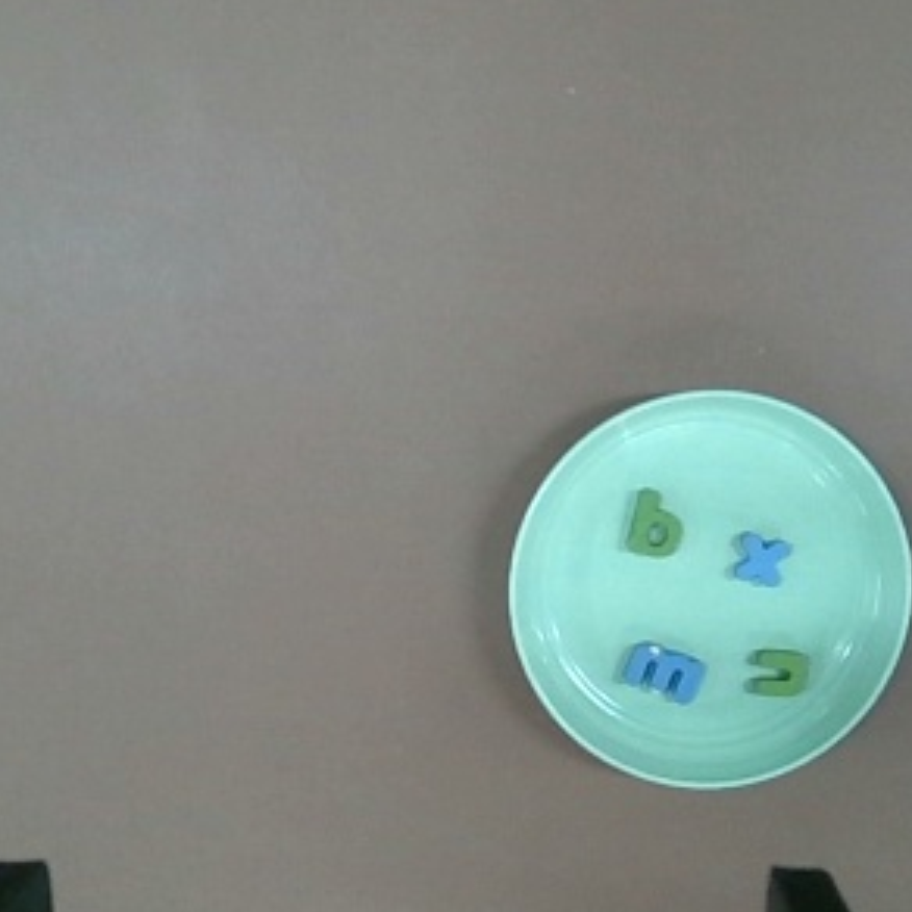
Let me know whether the green plate near <713, 557> exceeds 0.1 metres in width. Return a boolean.

True

Find the depth of the green plate near <713, 557>. Report lengths in m. Digits only.

0.617

